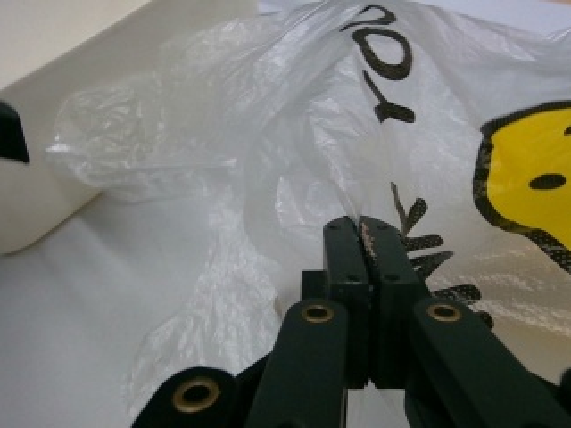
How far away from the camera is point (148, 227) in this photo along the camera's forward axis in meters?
0.253

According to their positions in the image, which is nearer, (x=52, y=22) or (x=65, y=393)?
(x=65, y=393)

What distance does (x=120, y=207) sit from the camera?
271 mm

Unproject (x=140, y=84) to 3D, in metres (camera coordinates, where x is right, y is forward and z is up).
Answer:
(-0.091, 0.253, 0.082)

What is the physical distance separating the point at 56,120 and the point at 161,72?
2.74 inches

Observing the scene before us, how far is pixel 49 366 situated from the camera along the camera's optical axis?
8.33 inches

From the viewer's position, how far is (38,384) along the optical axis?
8.14 inches

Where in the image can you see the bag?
(297, 134)

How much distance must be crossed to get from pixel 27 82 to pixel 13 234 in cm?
9.9

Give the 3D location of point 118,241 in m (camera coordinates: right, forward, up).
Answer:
(-0.104, 0.253, -0.017)

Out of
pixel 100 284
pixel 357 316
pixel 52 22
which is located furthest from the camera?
pixel 52 22

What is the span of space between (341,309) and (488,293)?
0.123 meters

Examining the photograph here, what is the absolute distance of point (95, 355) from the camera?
0.684 feet

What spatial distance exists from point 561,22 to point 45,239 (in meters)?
0.398

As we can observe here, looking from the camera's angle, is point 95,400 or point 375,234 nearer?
point 375,234

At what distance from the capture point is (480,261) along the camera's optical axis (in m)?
0.168

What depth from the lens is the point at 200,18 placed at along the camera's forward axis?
259 mm

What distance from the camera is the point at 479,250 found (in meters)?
0.170
